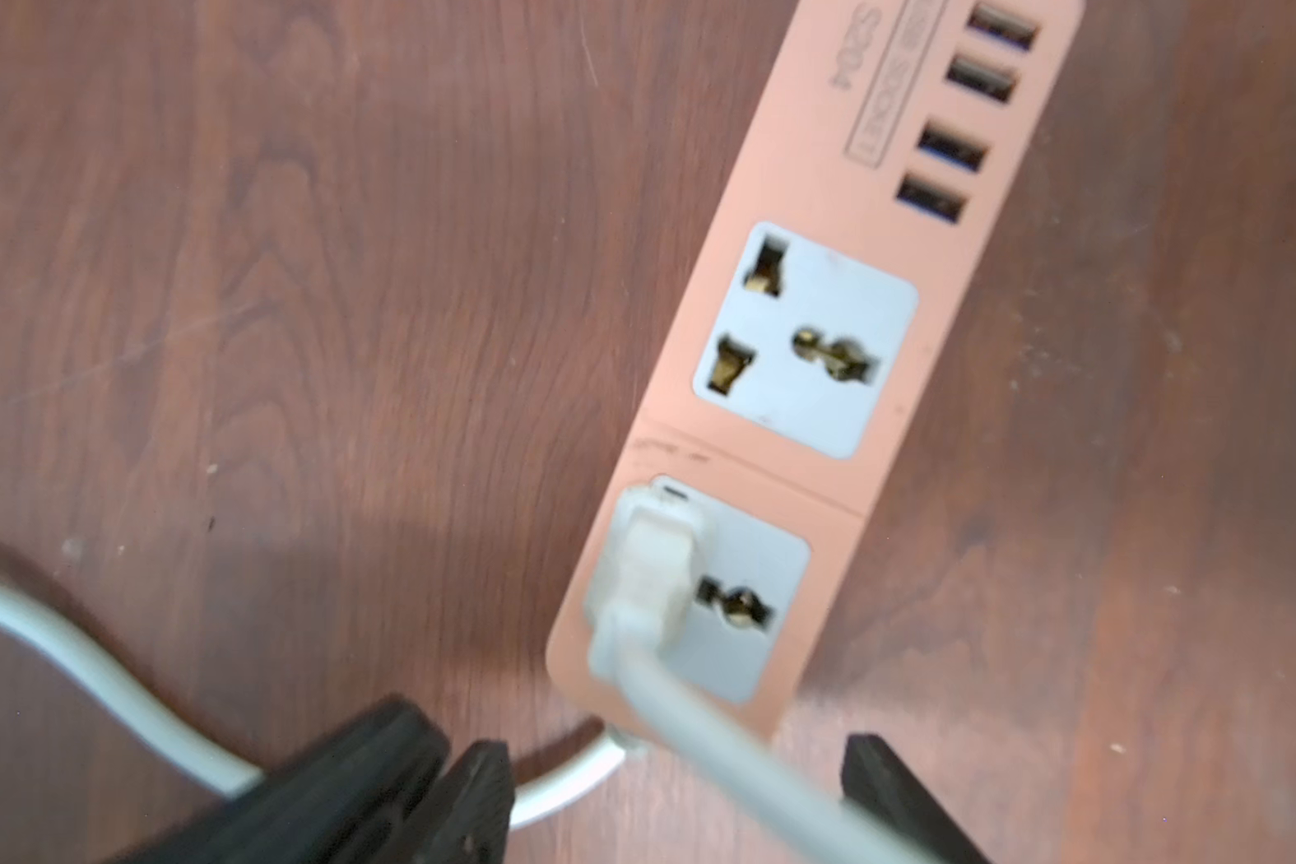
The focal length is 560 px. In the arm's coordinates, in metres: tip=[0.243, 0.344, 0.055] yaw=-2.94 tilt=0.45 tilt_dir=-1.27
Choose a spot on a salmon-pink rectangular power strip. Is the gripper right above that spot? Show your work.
Salmon-pink rectangular power strip: pixel (917, 67)
Where the gripper would land: (693, 665)
Gap right in the image ≈ 0.040 m
Gap up in the image ≈ 0.115 m
Image right, in the arm's axes = (cos(yaw), sin(yaw)) = (cos(-2.94), sin(-2.94)) = (-0.980, -0.200)
Image up, in the arm's axes = (-sin(yaw), cos(yaw)) = (0.200, -0.980)
Move = gap right × image right + gap up × image up = 0.040 × (-0.980, -0.200) + 0.115 × (0.200, -0.980) = (-0.016, -0.121) m
Goal = tip + move = (0.243, 0.344) + (-0.016, -0.121) = (0.227, 0.223) m
Distance to move = √((-0.016)² + (-0.121)²) = 0.122 m
Lined up (within 0.02 m)? 0.122 ≥ 0.02, so no
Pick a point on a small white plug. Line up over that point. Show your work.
Small white plug: pixel (659, 592)
Where the gripper would land: (693, 665)
Gap right in the image ≈ -0.005 m
Gap up in the image ≈ 0.031 m
Image right, in the arm's axes = (cos(yaw), sin(yaw)) = (cos(-2.94), sin(-2.94)) = (-0.980, -0.200)
Image up, in the arm's axes = (-sin(yaw), cos(yaw)) = (0.200, -0.980)
Move = gap right × image right + gap up × image up = -0.005 × (-0.980, -0.200) + 0.031 × (0.200, -0.980) = (0.011, -0.029) m
Goal = tip + move = (0.243, 0.344) + (0.011, -0.029) = (0.254, 0.315) m
Distance to move = √(0.011² + (-0.029)²) = 0.031 m
Lined up to begin with (within 0.02 m)? 0.031 ≥ 0.02, so no
